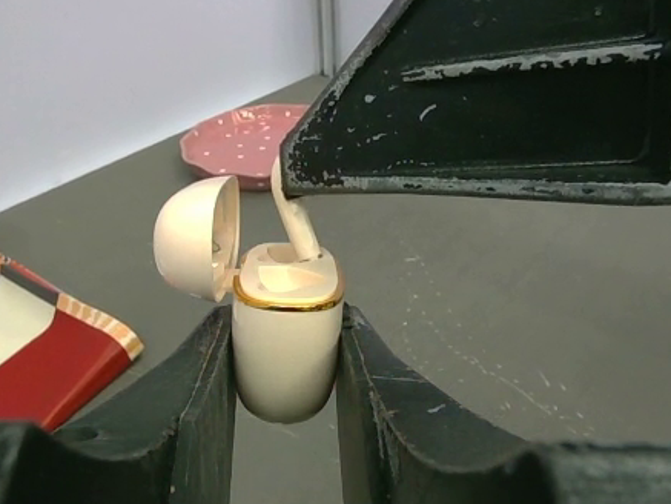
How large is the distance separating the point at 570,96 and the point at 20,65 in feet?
2.118

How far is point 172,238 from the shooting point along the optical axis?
112 millimetres

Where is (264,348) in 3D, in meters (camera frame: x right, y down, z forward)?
(-0.014, 0.018, 0.114)

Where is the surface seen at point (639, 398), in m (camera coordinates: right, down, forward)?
(0.186, 0.090, 0.385)

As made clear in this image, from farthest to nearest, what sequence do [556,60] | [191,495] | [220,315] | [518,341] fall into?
[518,341] → [220,315] → [556,60] → [191,495]

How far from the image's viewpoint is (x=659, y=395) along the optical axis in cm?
38.6

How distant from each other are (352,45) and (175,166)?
0.401 m

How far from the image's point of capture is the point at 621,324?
1.445ft

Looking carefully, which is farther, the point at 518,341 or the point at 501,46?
the point at 518,341

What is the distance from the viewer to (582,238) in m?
0.531

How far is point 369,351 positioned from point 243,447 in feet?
0.892

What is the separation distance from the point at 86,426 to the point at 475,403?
0.338m

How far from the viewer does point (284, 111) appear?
0.754 m

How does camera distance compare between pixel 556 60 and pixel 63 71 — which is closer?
pixel 556 60

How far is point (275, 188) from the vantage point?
5.66 inches

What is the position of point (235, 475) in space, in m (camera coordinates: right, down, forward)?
(-0.058, 0.128, 0.342)

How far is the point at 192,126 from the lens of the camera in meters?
0.768

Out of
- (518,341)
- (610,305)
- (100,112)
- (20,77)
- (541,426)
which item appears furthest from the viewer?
(100,112)

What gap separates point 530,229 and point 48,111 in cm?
52.4

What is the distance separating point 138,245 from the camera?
545mm

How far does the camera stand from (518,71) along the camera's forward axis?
113 millimetres

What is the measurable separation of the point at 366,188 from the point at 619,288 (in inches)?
15.89

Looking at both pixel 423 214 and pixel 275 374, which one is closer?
pixel 275 374
